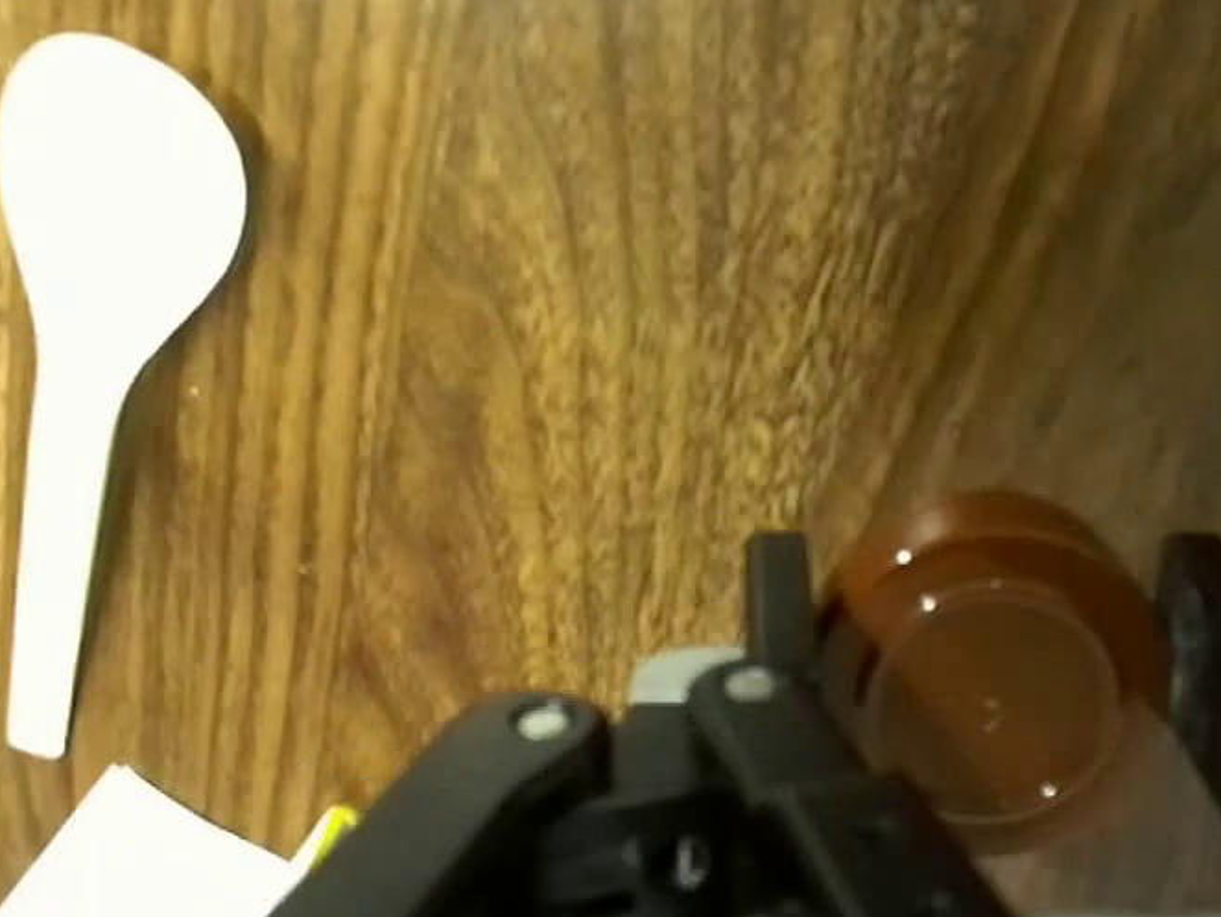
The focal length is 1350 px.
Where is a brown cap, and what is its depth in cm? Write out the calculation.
Position in the image: (991, 624)
Opposite edges: (857, 544), (1115, 753)
Size in pixels = √((1115 − 857)² + (753 − 544)²) = 332 px
True size ≈ 4.1 cm
Distance from the camera = focal length × true size ÷ size in pixels = 1350 × 4.1 ÷ 332 = 16.7 cm
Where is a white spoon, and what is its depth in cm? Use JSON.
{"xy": [122, 187], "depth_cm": 20.6}
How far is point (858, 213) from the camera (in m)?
0.21
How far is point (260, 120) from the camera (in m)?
0.21
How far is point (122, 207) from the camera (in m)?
0.21
